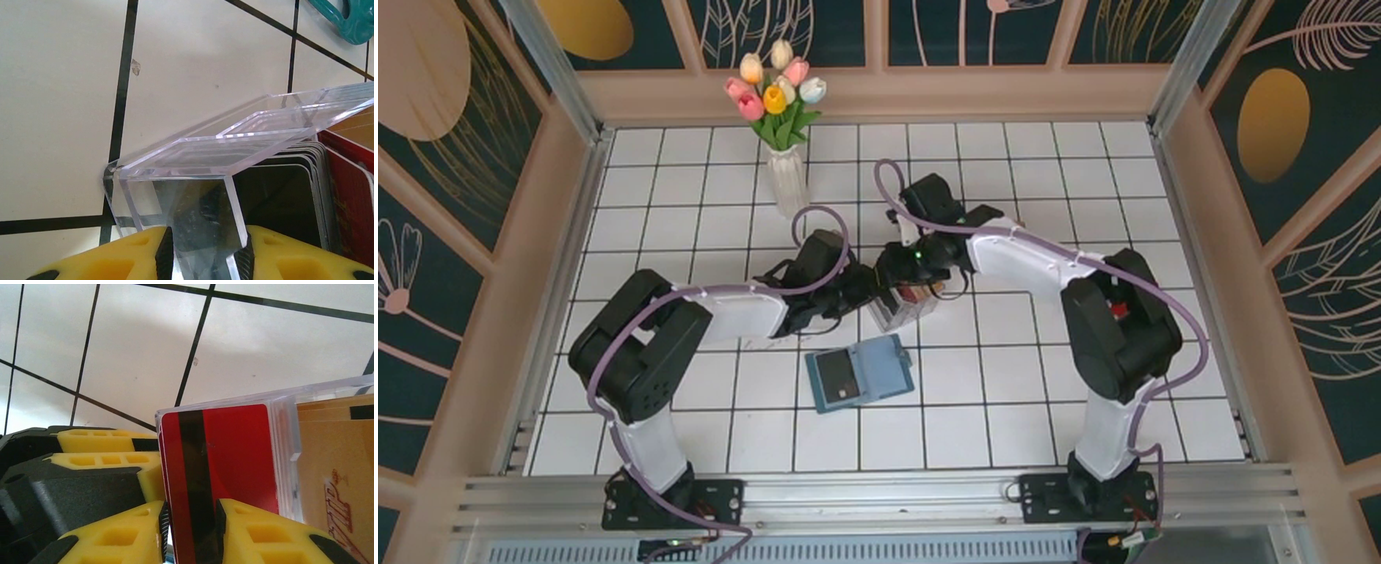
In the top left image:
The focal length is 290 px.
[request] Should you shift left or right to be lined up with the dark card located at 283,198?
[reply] right
